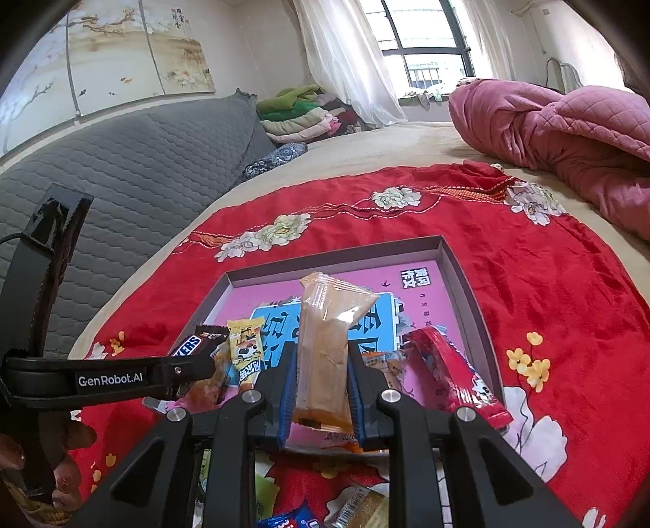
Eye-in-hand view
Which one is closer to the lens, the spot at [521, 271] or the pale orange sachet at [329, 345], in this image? the pale orange sachet at [329, 345]
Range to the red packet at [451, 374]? 4.9 in
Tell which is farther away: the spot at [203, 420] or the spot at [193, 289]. the spot at [193, 289]
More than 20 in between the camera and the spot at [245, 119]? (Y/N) Y
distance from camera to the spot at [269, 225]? 20.2 in
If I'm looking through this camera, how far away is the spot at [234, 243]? 19.4 in
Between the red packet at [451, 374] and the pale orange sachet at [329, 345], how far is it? 3.1 in
